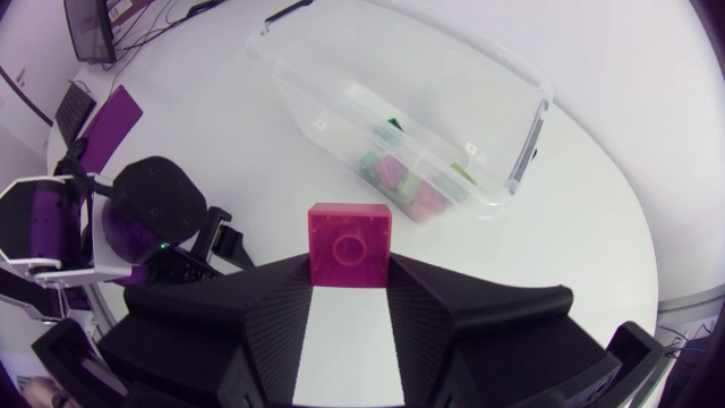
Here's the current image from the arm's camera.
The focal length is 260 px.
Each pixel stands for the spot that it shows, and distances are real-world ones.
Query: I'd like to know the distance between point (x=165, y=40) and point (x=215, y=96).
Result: 42.0 centimeters
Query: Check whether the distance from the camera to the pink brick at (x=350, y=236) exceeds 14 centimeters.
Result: Nope
